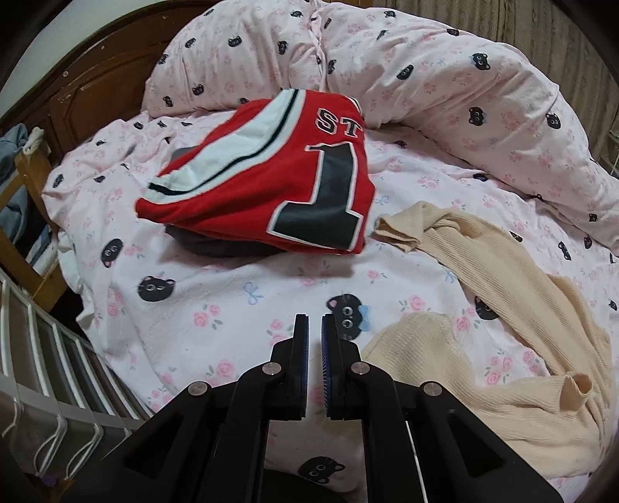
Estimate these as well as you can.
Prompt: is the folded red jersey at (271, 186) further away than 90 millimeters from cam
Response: Yes

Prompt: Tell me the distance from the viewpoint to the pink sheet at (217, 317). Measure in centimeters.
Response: About 15.6 centimeters from the camera.

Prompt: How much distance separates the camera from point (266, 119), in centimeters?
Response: 19.2 centimeters.

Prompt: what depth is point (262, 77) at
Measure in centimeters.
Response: 38.9 centimeters, roughly.

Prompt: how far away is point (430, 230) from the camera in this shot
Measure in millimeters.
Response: It's 196 millimeters away.

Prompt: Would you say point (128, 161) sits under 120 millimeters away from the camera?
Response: No

